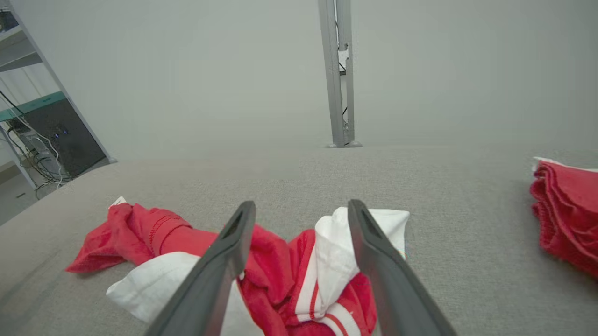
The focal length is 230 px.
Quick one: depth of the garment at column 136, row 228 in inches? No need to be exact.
9 inches

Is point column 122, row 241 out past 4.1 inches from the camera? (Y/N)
Y

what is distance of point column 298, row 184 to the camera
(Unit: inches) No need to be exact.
13 inches

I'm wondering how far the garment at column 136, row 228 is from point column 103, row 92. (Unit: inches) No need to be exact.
35 inches

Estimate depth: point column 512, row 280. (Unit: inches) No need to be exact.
7 inches

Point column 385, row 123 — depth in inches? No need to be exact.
26 inches

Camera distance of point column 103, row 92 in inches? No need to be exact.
32 inches

